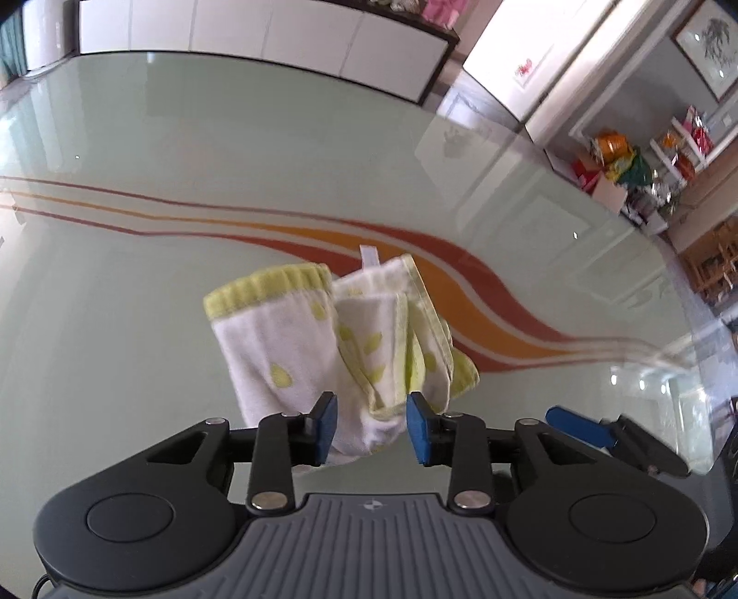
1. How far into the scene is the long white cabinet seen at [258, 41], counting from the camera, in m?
~1.077 metres
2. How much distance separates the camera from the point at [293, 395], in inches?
~6.1 inches
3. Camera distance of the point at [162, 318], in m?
~0.198 metres
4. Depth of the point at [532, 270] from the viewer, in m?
~0.345 metres
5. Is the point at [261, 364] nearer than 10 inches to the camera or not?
yes
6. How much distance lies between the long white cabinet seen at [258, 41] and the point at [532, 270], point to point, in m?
~1.505 metres
